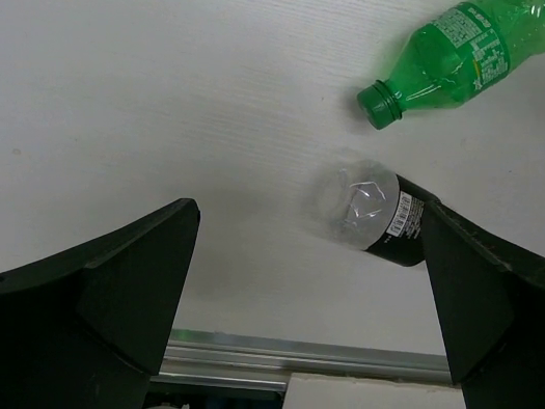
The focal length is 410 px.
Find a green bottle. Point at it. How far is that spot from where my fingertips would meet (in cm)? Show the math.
Where the fingertips would meet: at (307, 209), depth ≈ 14.9 cm
Green bottle: at (465, 51), depth ≈ 25.4 cm
Forward = object depth − fingertip depth = 25.4 − 14.9 = 10.5 cm
Right of the fingertips ≈ 9.5 cm
Down from the fingertips ≈ -8.7 cm
Total distance = √(forward² + right² + down²) = √(10.5² + 9.5² + (-8.7)²) = 16.6 cm
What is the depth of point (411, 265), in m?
0.293
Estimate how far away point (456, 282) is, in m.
0.111
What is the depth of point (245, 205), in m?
0.318
